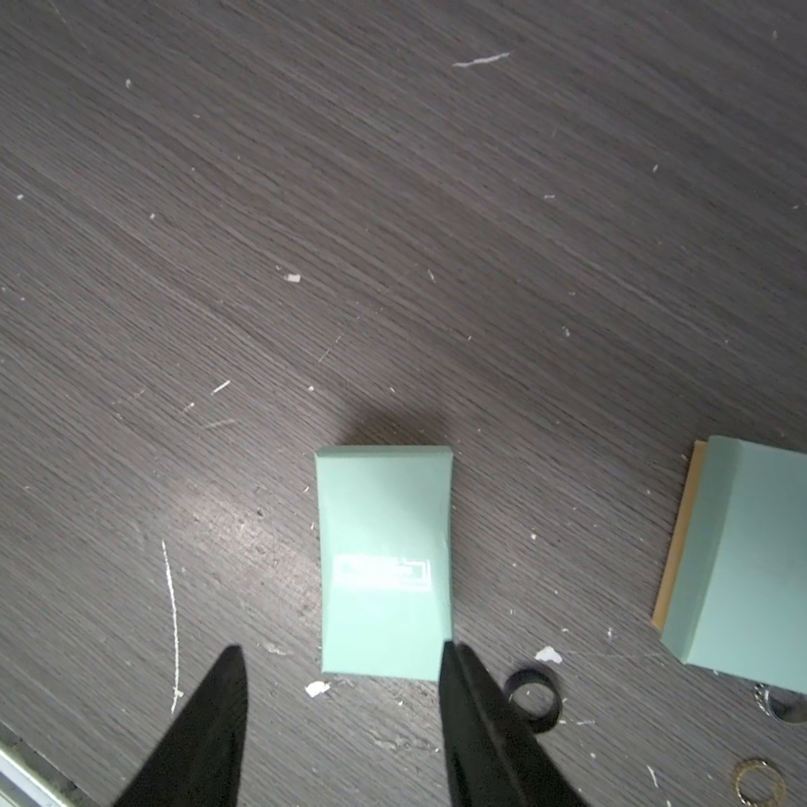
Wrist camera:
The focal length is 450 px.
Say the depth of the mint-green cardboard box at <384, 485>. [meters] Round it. The depth is 0.17 m.
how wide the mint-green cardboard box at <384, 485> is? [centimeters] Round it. I'd put it at 5 cm.
